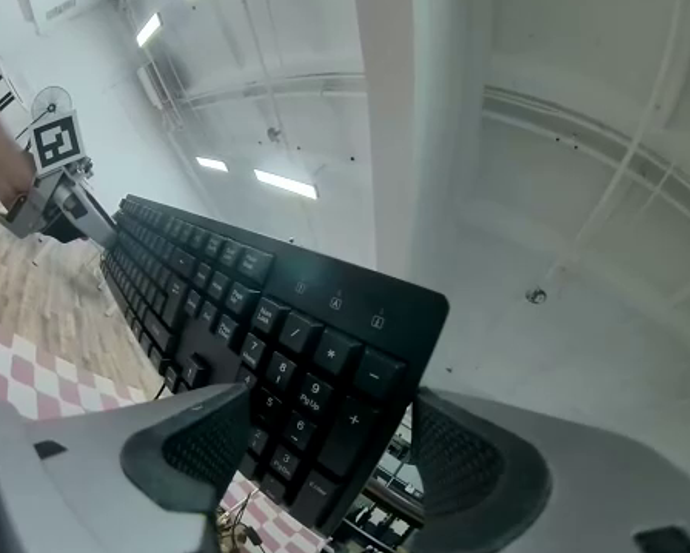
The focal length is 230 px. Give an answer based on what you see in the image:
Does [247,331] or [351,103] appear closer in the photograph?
[247,331]

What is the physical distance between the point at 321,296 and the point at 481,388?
19.036 feet

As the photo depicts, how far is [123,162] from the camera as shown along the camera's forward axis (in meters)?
3.423

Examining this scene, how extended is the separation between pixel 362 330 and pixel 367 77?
105.8cm

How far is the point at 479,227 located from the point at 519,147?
97.6 centimetres

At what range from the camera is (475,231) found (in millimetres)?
2489

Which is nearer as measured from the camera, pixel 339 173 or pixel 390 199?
pixel 390 199

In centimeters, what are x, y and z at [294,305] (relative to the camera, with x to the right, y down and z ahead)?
(-2.2, 1.3, 10.0)

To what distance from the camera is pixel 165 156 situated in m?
4.130

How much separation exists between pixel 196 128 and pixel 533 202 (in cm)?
627.0

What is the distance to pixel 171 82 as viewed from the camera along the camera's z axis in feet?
10.545

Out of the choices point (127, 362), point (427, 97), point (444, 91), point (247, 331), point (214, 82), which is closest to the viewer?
point (247, 331)

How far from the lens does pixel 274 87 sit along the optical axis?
249.6 centimetres

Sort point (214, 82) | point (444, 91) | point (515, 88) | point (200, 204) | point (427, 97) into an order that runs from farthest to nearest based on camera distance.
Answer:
point (200, 204) → point (214, 82) → point (515, 88) → point (444, 91) → point (427, 97)

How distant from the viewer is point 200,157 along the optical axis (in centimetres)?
406.4

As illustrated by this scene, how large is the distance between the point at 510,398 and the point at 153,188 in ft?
29.670

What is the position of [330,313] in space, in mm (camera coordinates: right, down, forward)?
(-6, 15, 96)

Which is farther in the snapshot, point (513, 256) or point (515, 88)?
point (513, 256)

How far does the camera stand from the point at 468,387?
15.220 ft

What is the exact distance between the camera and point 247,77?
2585 millimetres

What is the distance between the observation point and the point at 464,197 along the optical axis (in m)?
2.302

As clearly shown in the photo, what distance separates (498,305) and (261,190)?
16.389ft

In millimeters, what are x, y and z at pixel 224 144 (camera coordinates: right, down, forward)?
(-2556, -2852, 4217)
